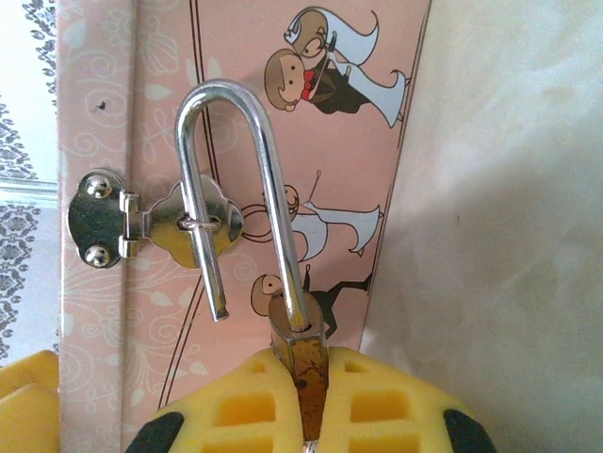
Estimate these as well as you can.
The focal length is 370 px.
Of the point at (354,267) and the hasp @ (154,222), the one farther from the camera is the point at (354,267).
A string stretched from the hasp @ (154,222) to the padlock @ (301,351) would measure 1.9 inches.
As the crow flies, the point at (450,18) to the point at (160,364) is 4.8 inches.
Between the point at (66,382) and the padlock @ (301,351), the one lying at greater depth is the point at (66,382).
